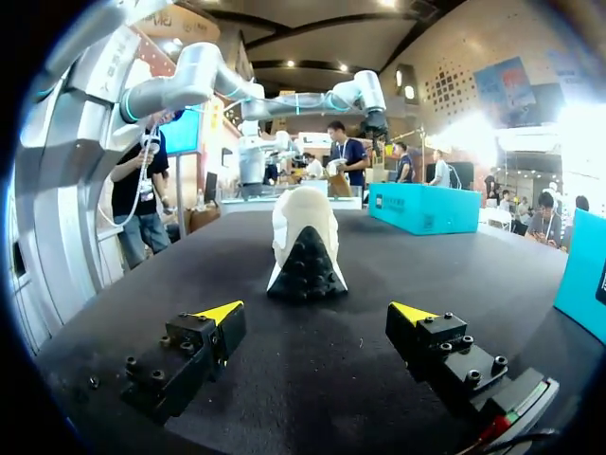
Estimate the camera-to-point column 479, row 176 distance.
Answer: 3.558 metres
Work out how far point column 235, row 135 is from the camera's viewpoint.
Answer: 5.253 metres
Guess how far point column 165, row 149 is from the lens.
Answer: 0.931 metres
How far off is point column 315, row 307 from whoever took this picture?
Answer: 0.204 metres
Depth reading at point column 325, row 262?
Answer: 0.203 metres
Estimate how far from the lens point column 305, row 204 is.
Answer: 0.197 metres
